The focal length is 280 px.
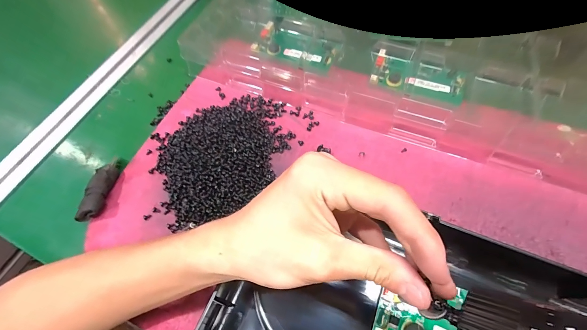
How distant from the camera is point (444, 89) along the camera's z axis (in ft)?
1.051

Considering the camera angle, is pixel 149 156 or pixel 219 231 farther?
pixel 149 156

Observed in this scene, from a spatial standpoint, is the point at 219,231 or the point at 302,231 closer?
the point at 302,231

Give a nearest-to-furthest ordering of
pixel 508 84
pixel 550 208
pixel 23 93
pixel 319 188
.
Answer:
pixel 319 188
pixel 550 208
pixel 508 84
pixel 23 93

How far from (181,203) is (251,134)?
97 millimetres

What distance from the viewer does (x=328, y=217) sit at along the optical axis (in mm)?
142

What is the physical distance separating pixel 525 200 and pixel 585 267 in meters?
0.066

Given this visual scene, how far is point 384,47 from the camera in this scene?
34.6 centimetres

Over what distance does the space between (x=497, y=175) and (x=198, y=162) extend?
29.4 centimetres

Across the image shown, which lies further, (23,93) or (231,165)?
(23,93)

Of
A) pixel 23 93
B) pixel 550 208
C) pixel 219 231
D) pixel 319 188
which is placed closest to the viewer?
pixel 319 188

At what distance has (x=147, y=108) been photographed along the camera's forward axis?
344 millimetres

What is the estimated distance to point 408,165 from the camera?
0.281m

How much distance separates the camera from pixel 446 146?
288mm

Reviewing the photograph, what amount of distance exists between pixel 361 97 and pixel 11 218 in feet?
1.324

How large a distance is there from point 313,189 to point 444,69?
28.9 centimetres

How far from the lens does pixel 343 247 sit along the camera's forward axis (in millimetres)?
143

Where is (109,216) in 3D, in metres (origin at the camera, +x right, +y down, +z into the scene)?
(-0.177, 0.049, 0.266)

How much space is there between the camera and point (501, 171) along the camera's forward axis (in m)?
0.274

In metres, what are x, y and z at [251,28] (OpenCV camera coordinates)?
(-0.054, -0.177, 0.355)

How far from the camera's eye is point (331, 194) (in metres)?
0.135

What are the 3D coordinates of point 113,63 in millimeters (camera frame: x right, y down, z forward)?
(-245, -139, 375)

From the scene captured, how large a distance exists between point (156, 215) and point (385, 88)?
28.3 cm
